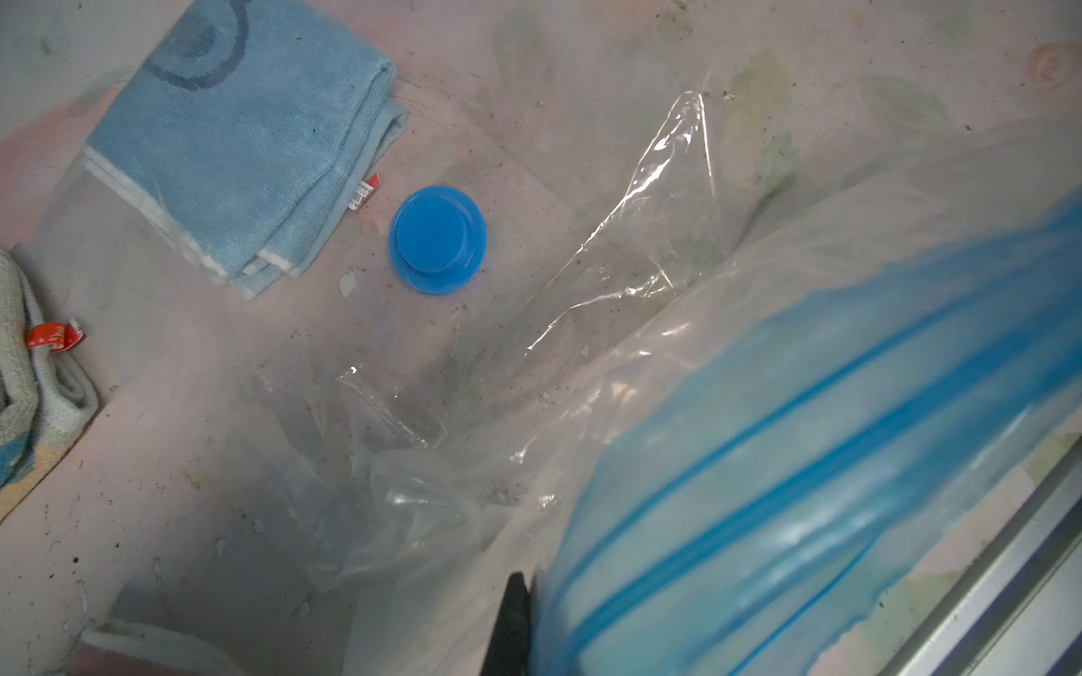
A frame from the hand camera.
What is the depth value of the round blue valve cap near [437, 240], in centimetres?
18.6 centimetres
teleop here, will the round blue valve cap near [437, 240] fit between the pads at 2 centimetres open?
no
